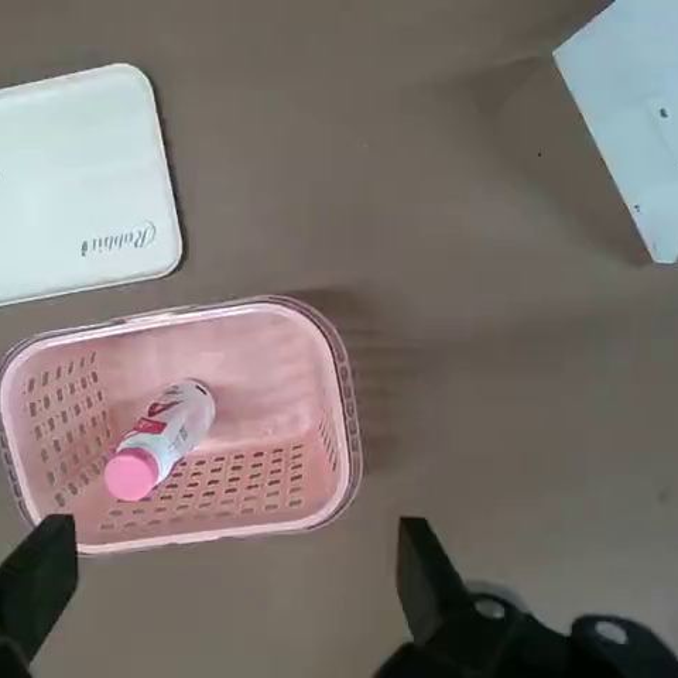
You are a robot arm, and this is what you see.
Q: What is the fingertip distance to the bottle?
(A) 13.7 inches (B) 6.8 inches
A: (A) 13.7 inches
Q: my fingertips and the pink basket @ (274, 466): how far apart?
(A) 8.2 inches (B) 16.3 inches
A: (B) 16.3 inches
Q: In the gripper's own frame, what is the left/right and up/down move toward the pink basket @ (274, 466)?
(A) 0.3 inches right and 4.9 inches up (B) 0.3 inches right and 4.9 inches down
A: (B) 0.3 inches right and 4.9 inches down
